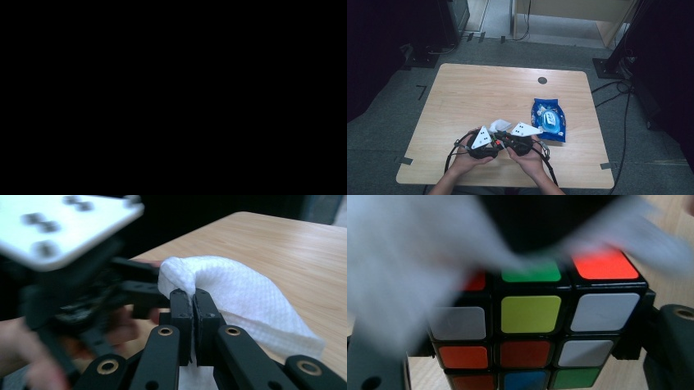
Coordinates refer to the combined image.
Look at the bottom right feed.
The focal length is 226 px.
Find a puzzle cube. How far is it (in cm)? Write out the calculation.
Pixel: (530, 322)
Edges: (434, 347), (632, 313)
Span in pixels = √((632 − 434)² + (347 − 313)²) = 201 px
Real span ≈ 6.1 cm
Depth = focal length × real span / span in pixels = 226 × 6.1 / 201 = 6.9 cm
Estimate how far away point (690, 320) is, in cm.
6.2
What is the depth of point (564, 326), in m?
0.066
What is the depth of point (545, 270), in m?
0.064
